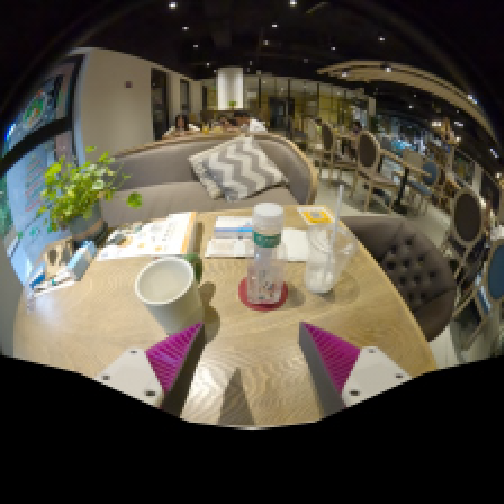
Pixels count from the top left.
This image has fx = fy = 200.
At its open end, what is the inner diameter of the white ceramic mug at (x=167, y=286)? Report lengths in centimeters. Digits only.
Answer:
7.8
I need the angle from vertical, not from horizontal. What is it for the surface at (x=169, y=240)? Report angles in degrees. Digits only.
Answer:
88
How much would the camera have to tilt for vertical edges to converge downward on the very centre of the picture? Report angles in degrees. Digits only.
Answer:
48
